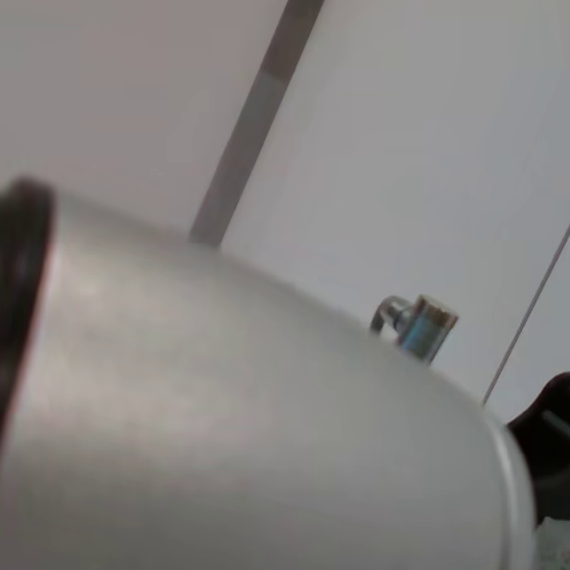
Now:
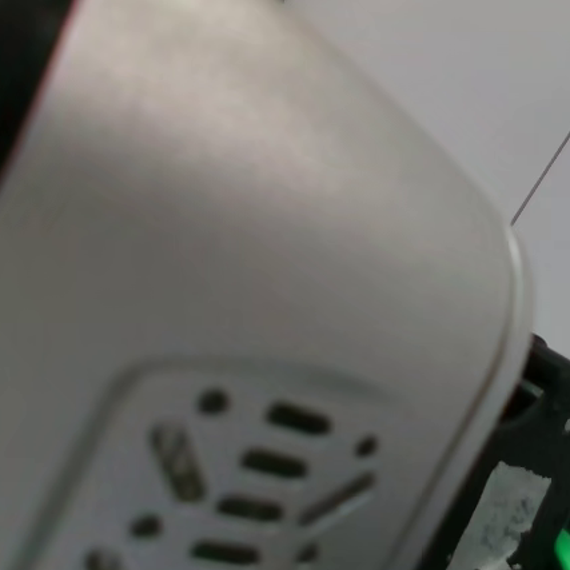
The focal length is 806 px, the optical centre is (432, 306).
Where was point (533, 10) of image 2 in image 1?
out of view
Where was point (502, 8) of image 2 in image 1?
out of view
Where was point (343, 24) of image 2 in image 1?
out of view
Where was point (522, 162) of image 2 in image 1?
out of view
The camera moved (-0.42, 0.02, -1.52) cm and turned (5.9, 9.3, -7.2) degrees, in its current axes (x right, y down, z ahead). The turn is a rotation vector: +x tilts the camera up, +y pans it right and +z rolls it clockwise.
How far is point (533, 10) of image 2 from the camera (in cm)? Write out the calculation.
Same point in image 1: out of view, so can't triangulate
Depth by eye: about 59.2 cm
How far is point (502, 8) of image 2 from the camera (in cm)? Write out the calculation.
Same point in image 1: out of view, so can't triangulate
Depth by eye: about 61.0 cm
